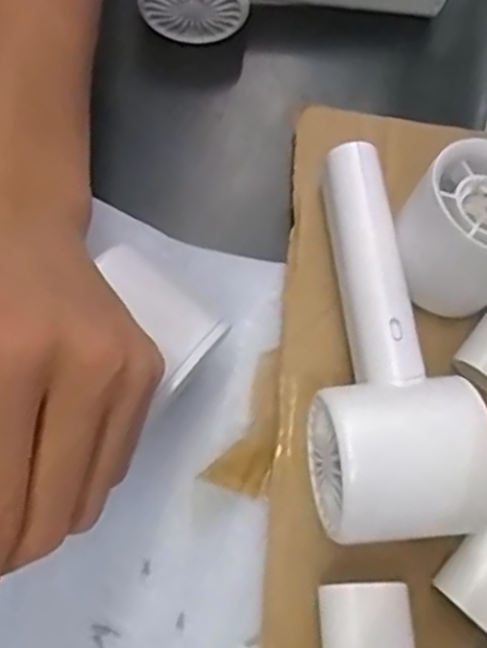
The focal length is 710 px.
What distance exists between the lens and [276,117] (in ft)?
1.190

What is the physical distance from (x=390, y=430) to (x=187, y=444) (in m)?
0.092

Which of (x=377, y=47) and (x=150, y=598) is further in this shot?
(x=377, y=47)

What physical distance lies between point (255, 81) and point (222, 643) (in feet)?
0.897

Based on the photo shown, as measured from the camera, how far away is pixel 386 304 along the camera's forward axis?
0.913 feet

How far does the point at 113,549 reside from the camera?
298 millimetres

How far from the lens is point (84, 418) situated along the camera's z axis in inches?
7.71

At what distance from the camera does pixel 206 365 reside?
1.052 feet

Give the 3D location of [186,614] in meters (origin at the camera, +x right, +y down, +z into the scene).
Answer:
(-0.022, 0.113, 0.293)

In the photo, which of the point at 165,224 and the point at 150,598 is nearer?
the point at 150,598

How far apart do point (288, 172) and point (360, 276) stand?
80 mm

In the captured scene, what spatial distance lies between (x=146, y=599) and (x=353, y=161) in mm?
197

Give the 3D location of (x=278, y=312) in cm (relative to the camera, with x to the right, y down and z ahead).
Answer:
(1.5, -0.6, 31.9)

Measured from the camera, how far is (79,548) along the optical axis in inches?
11.77

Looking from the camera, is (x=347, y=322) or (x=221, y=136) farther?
(x=221, y=136)

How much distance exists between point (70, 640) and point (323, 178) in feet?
0.716

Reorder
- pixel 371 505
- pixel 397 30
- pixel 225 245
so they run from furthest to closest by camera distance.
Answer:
pixel 397 30
pixel 225 245
pixel 371 505

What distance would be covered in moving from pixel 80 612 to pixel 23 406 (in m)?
0.142

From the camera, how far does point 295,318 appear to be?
31.5cm

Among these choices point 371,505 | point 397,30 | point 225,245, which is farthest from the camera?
point 397,30

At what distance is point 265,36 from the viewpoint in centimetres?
39.4

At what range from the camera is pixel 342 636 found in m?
0.269

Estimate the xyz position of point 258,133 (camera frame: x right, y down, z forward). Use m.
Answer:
(0.008, -0.099, 0.360)
